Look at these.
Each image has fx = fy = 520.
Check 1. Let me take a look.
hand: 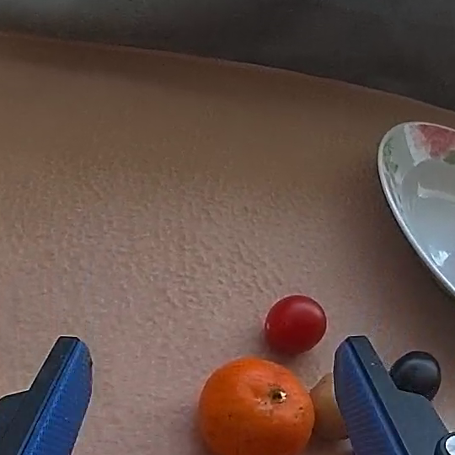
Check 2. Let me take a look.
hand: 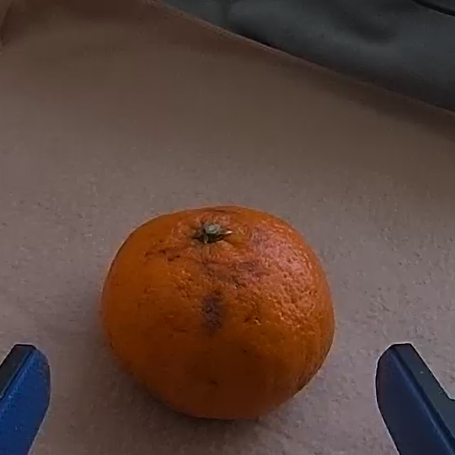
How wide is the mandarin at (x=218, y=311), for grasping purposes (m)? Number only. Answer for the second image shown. 0.070
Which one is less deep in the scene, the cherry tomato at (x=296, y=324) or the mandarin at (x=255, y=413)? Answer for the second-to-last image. mandarin
